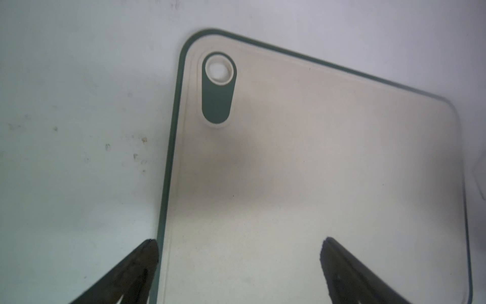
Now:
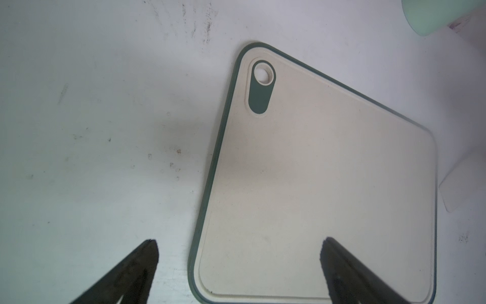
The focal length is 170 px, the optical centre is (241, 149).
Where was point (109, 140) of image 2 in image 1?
[56, 129]
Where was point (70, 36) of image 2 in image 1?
out of view
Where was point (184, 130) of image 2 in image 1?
[149, 114]
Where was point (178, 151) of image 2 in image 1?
[143, 140]
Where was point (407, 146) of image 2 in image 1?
[425, 124]
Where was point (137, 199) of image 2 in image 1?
[93, 199]
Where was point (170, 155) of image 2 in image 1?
[133, 144]
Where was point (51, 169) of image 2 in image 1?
out of view
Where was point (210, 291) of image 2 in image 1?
out of view
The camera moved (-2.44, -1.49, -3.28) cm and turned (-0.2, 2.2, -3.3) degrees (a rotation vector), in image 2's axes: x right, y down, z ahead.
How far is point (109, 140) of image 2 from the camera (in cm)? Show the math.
In image 1: (56, 129)
Lens distortion: small
With the camera's turn undone = (56, 129) rotated by (0.2, -2.2, 3.3) degrees = (43, 116)
Parallax in x = 43 - 109 = -66 px
Pixels from centre = 43 - 241 = -198 px
Depth = (focal length × move right - pixels from centre × move ahead) / parallax = (170 × (-2.44) - (-198) × (-3.28)) / (-66) = (-414.8 - 649.44) / (-66) = -1064.24 / (-66) = 16.1 cm
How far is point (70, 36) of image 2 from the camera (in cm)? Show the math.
In image 1: out of view, so can't triangulate
Depth ≈ 15.8 cm
